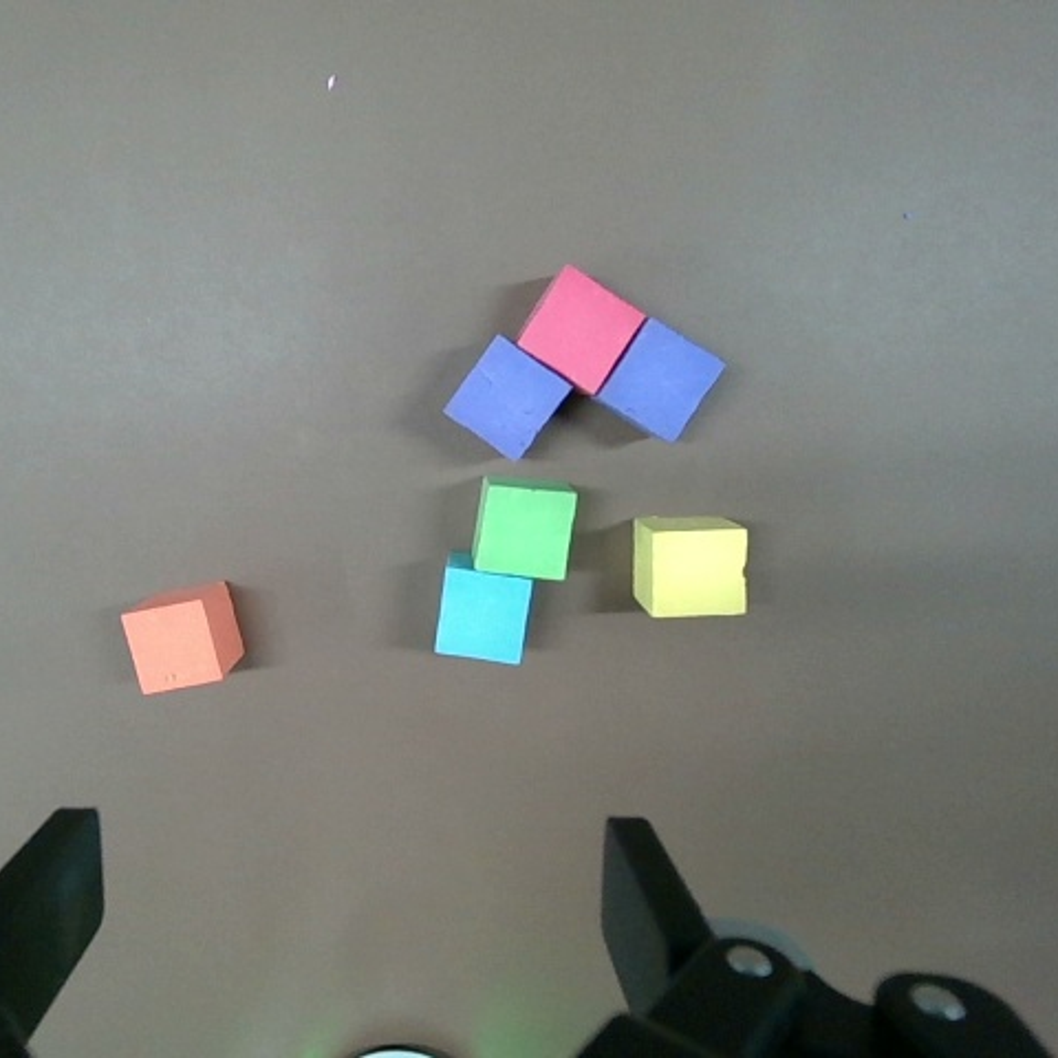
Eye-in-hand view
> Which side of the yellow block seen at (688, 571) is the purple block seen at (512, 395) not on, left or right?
Right
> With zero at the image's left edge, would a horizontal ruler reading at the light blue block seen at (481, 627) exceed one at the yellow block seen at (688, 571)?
No
